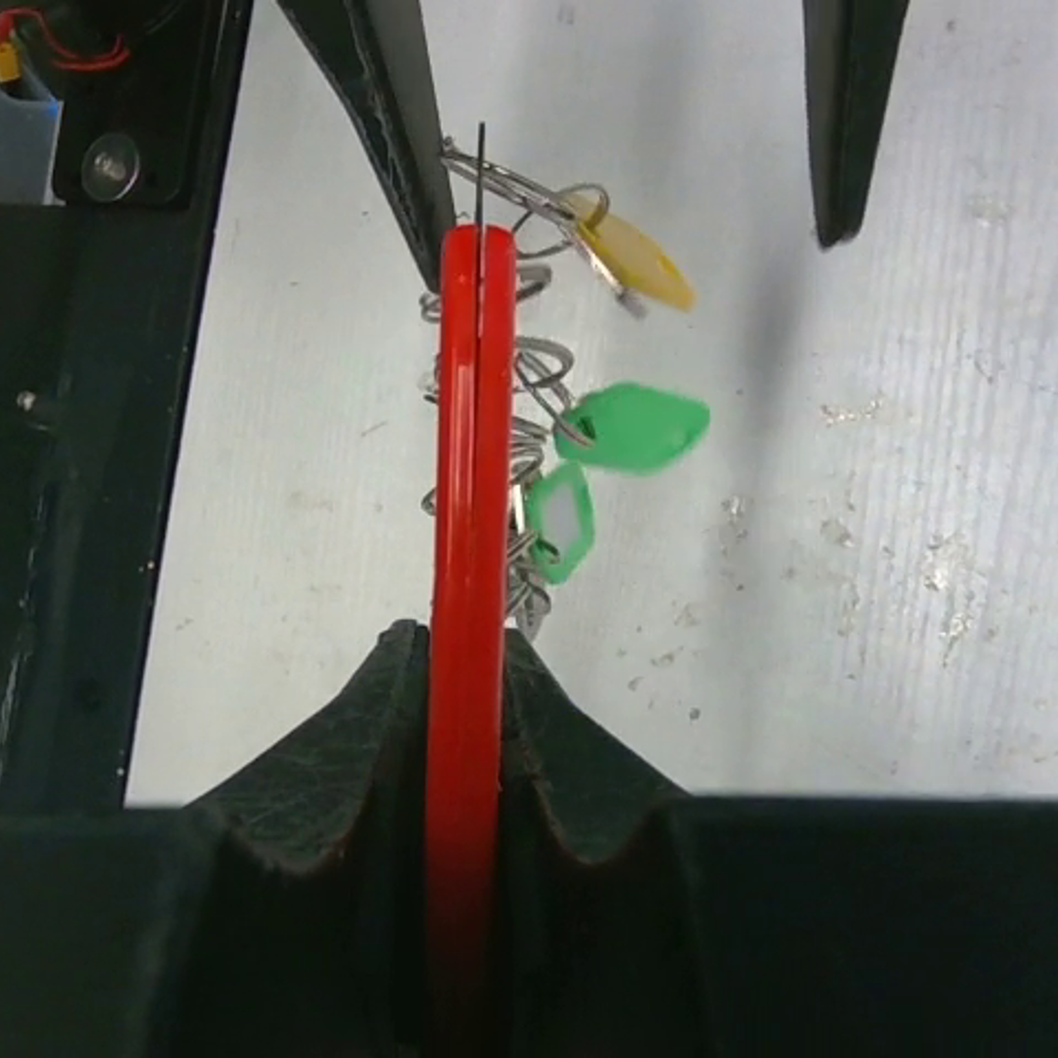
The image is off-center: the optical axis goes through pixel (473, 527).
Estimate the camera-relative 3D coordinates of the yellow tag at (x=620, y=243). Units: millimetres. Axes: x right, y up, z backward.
(52, 101, -340)
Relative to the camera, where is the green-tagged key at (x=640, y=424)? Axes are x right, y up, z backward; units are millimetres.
(58, 36, -334)
